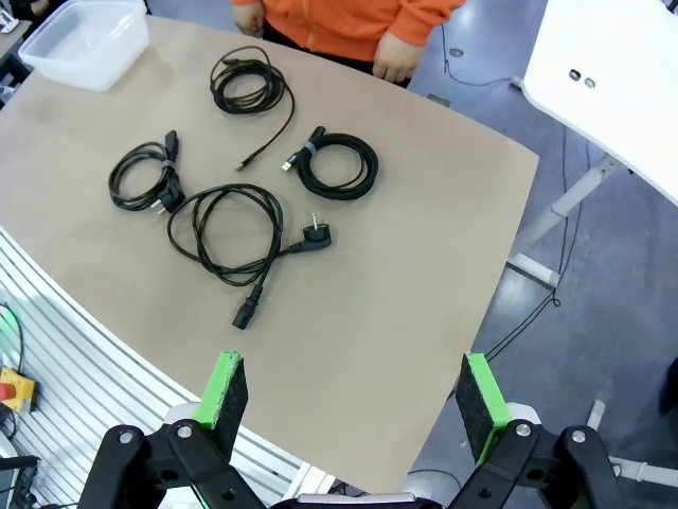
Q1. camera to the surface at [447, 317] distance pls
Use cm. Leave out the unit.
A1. 51.4

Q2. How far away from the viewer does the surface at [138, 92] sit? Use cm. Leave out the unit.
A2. 64.4

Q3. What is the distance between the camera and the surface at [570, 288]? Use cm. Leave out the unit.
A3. 141.9

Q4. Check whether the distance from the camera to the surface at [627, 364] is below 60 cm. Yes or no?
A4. No.

